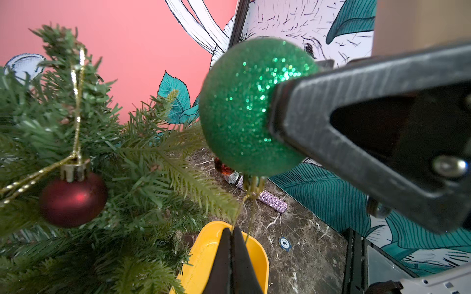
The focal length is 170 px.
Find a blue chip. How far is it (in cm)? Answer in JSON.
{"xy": [285, 245], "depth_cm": 47.5}
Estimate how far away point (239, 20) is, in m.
0.680
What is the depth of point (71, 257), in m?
0.144
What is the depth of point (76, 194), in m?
0.083
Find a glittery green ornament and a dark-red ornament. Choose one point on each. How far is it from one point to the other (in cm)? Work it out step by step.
Glittery green ornament: pixel (260, 62), depth ~ 5.1 cm
Dark-red ornament: pixel (72, 202), depth ~ 8.2 cm
Difference in the image plane ~ 10.2 cm
Depth difference = 8.2 - 5.1 = 3.1 cm
Distance = sqrt(difference in the image plane**2 + depth difference**2) = sqrt(10.2**2 + 3.1**2) = 10.7 cm
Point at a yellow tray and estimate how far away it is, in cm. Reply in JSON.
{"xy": [193, 277], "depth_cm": 34.7}
